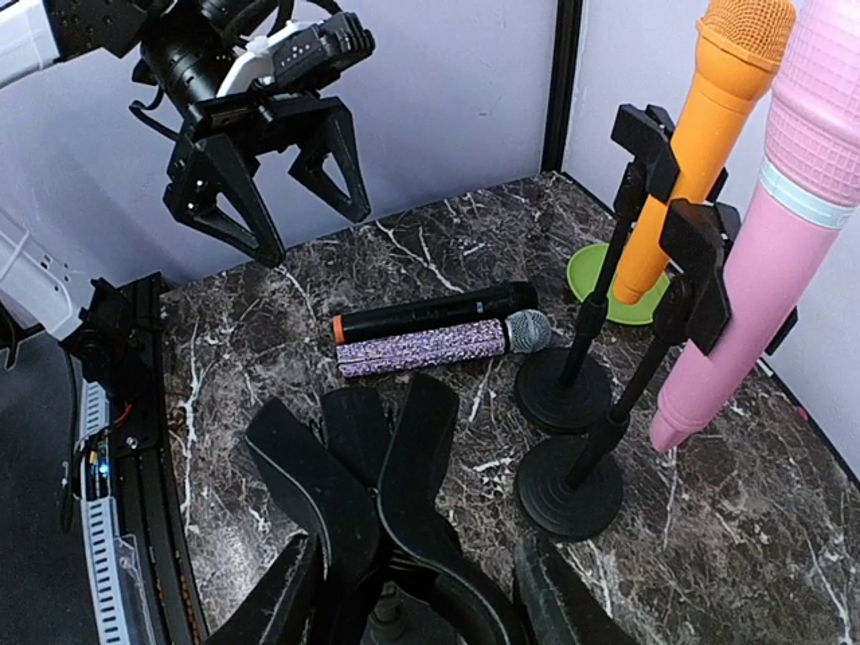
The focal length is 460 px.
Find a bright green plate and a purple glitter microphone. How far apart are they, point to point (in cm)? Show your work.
Bright green plate: at (583, 268), depth: about 59.9 cm
Purple glitter microphone: at (524, 332), depth: about 49.0 cm
Difference across the image: about 14.0 cm
Depth difference = 59.9 - 49.0 = 10.9 cm
Distance = sqrt(difference across the image^2 + depth difference^2) = sqrt(14.0^2 + 10.9^2) = 17.7 cm
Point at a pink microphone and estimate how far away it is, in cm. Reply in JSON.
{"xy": [808, 191], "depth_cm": 9.8}
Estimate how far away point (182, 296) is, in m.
0.612
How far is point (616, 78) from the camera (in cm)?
60.0
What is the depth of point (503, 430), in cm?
46.1
